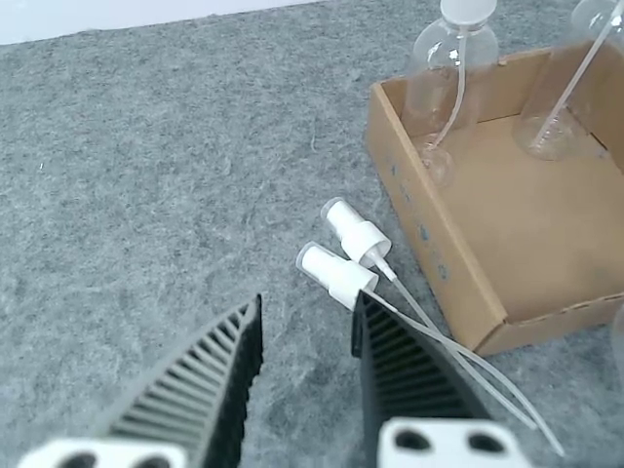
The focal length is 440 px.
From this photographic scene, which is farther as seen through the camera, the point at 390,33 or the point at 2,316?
the point at 390,33

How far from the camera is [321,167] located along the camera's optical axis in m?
0.295

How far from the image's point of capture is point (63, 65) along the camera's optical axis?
1.237 ft

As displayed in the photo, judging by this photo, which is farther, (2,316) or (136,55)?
(136,55)

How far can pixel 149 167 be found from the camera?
31.0cm

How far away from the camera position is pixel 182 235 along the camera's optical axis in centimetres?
26.8

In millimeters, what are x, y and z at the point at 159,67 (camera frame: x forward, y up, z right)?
(368, 141, -127)

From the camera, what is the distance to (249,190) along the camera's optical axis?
0.286 m

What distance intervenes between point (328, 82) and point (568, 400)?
263 millimetres

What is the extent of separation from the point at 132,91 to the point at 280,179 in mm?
161

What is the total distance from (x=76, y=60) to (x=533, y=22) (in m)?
0.382

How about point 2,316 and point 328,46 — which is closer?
point 2,316

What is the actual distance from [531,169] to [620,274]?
83 mm

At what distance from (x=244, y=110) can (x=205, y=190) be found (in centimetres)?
8.1

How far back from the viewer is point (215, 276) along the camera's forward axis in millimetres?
252

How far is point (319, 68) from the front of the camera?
0.354 meters

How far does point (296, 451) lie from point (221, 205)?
0.489 ft

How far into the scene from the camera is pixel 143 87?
1.168 feet

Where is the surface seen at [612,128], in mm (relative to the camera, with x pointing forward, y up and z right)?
(283, 70, 194)

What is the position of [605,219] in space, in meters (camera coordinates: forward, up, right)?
(0.270, 0.011, 0.180)

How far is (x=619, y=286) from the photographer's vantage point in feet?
0.819
